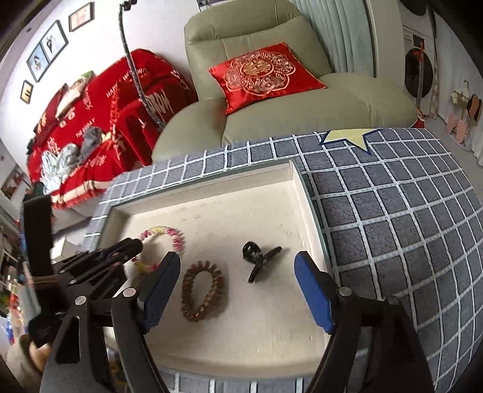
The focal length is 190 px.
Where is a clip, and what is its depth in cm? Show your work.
Location: (259, 259)
Endpoints: (243, 245), (264, 264)
Size in pixels = √((264 − 243)² + (264 − 245)²) = 28 px
Physical size ≈ 2.5 cm
Depth = focal length × physical size / size in pixels = 190 × 2.5 / 28 = 17.0 cm
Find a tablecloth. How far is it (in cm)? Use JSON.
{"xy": [392, 218], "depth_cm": 15.4}
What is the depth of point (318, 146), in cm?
25.5
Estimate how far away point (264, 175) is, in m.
0.22
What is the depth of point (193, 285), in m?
0.18
